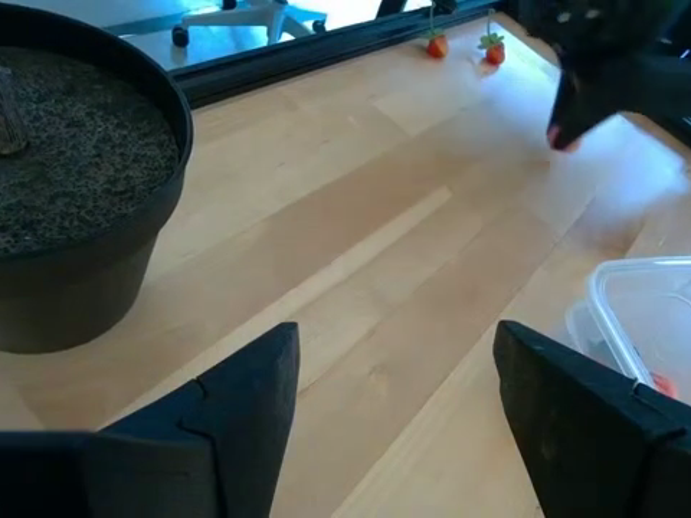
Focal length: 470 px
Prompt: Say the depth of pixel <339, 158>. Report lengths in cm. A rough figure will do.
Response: approx. 35 cm

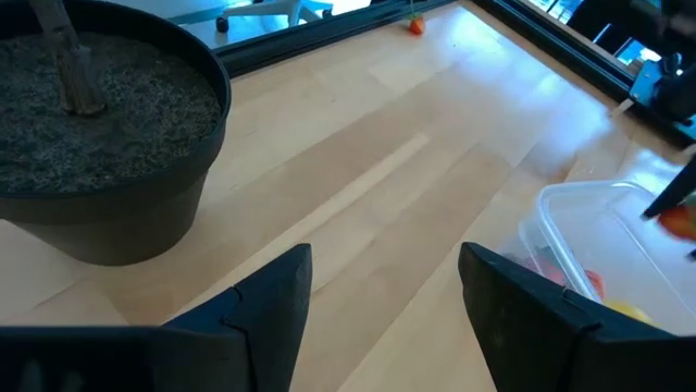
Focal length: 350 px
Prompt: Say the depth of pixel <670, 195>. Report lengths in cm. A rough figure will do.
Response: approx. 18 cm

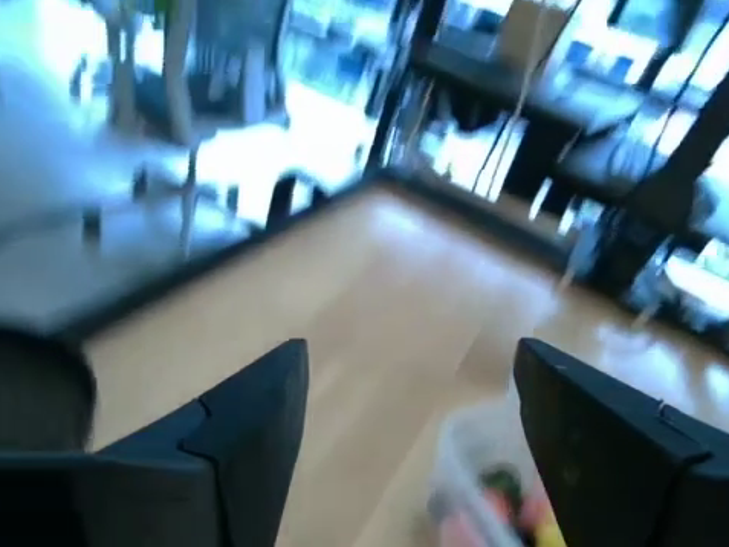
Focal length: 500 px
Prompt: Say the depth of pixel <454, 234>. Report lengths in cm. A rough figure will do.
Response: approx. 71 cm

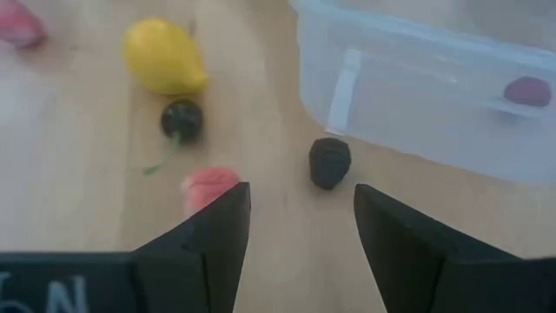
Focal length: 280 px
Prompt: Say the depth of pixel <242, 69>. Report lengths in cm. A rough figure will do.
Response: approx. 20 cm

